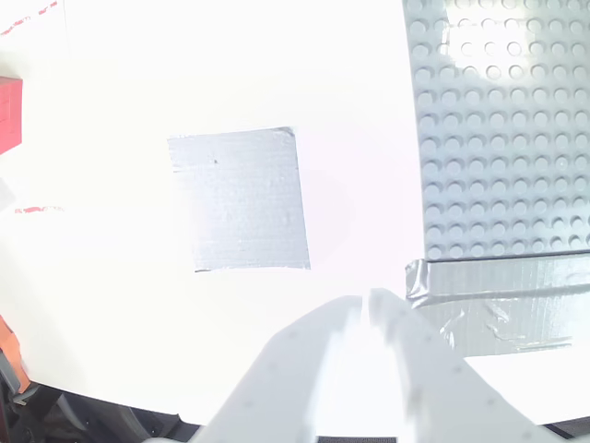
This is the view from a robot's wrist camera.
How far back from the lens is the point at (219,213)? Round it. I'd estimate 20 centimetres.
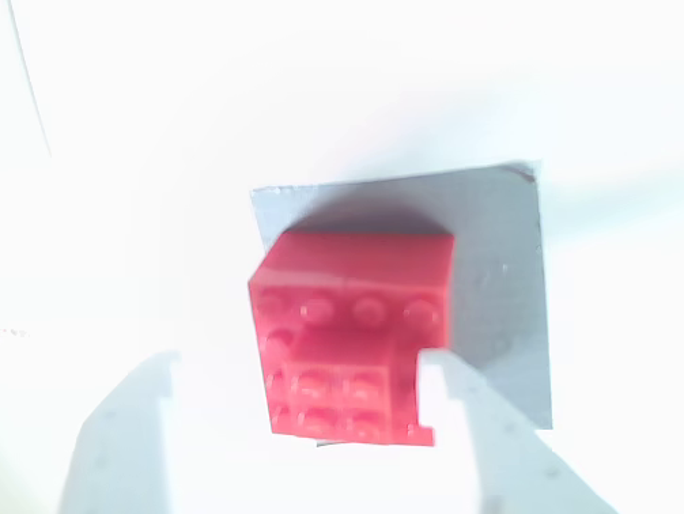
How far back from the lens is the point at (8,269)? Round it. I'd estimate 16 centimetres.
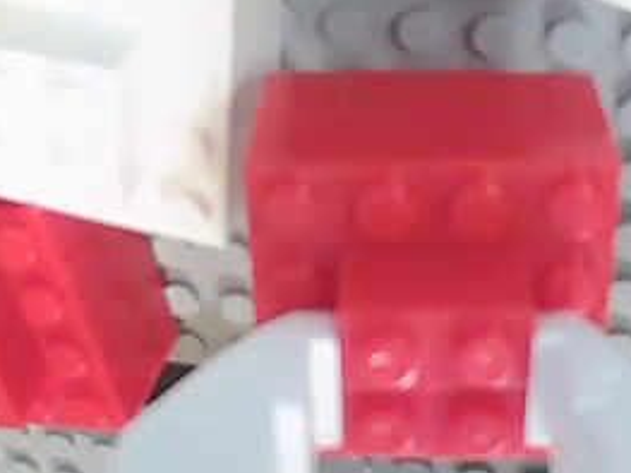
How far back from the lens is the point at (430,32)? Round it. I'd estimate 14 centimetres.
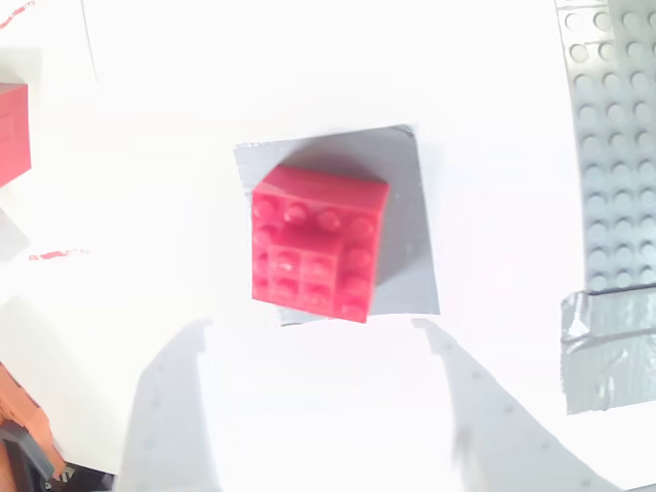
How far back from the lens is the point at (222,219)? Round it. I'd estimate 17 centimetres.
